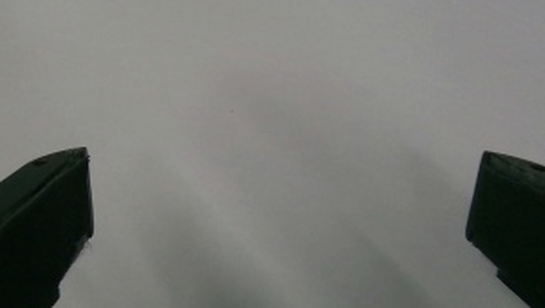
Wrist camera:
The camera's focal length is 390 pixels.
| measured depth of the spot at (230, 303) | 120 mm |
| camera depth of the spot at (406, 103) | 157 mm |
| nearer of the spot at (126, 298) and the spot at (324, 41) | the spot at (126, 298) |
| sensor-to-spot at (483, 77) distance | 163 mm |
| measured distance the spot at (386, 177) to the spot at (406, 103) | 36 mm |
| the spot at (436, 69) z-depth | 166 mm |
